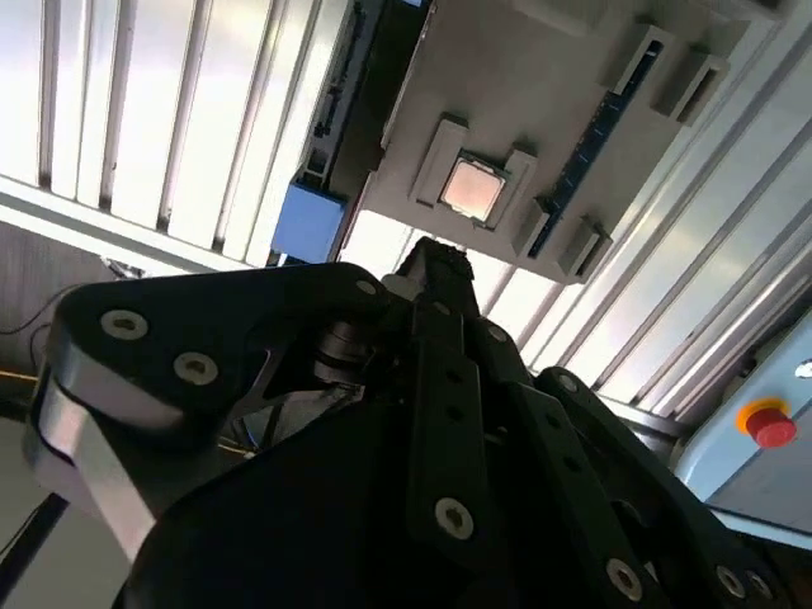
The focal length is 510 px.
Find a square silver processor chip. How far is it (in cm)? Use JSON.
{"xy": [472, 189], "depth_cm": 31.6}
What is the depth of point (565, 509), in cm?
7.4
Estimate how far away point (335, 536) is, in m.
0.063
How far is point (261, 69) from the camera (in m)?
0.302
